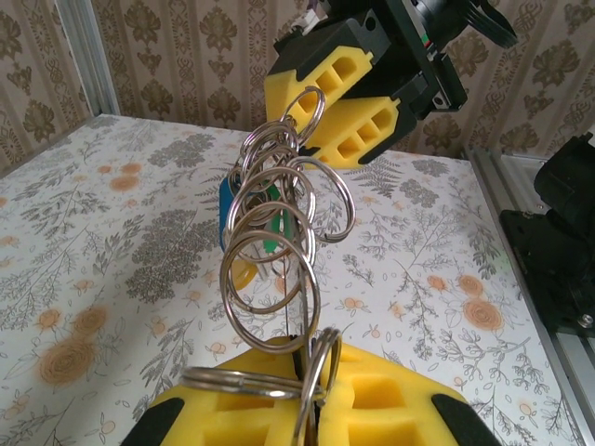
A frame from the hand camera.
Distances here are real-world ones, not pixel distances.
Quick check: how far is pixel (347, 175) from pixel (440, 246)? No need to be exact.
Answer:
19 centimeters
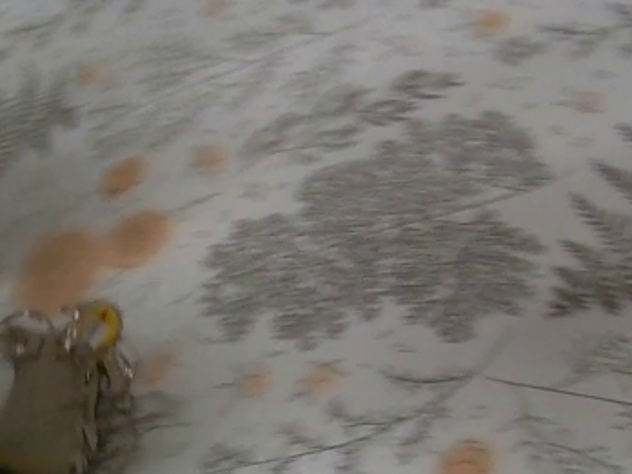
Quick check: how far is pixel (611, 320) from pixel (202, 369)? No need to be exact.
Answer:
16 centimeters
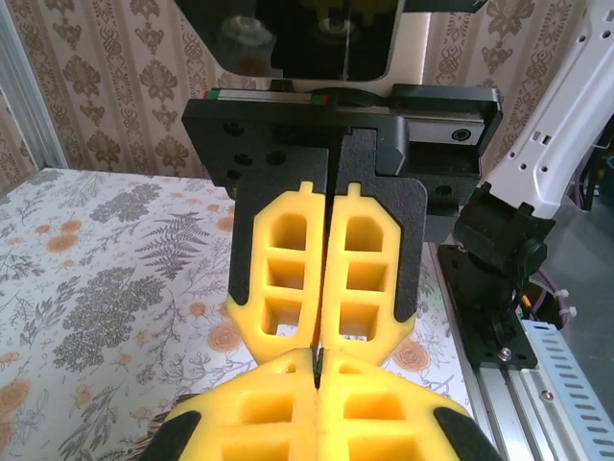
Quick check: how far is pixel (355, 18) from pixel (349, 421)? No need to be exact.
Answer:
8 centimeters
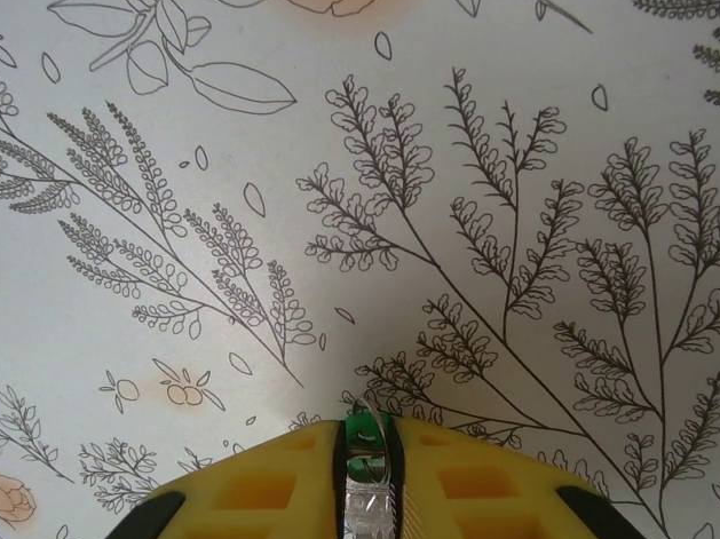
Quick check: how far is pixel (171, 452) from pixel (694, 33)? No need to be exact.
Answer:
14 centimeters
